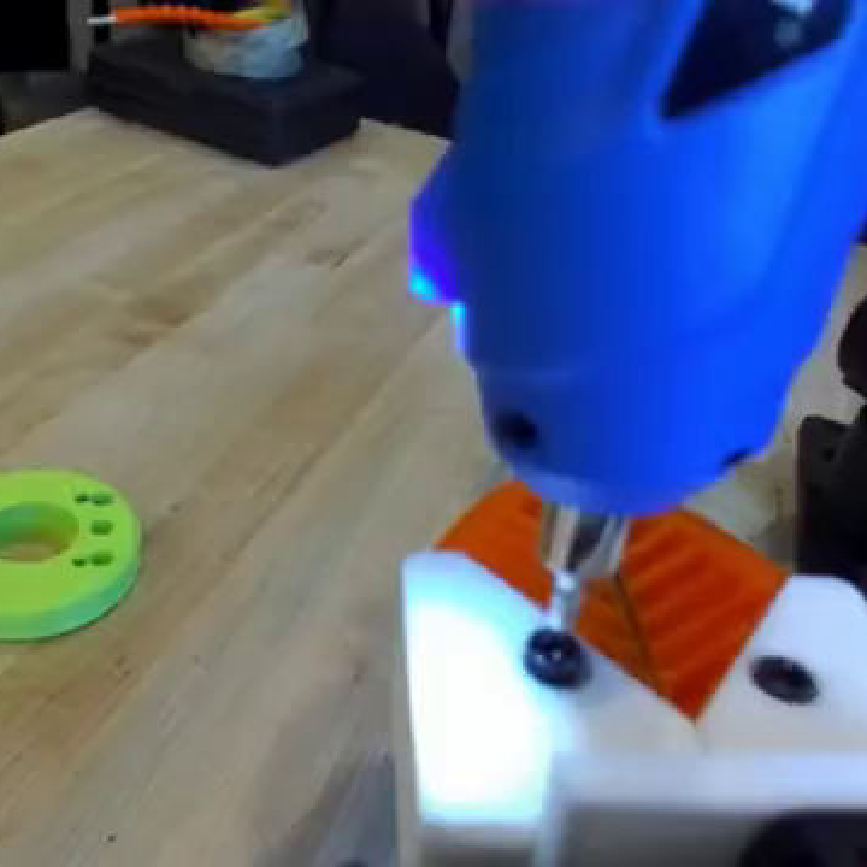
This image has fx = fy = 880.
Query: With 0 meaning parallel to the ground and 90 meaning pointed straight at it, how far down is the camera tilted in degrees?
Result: 34 deg.
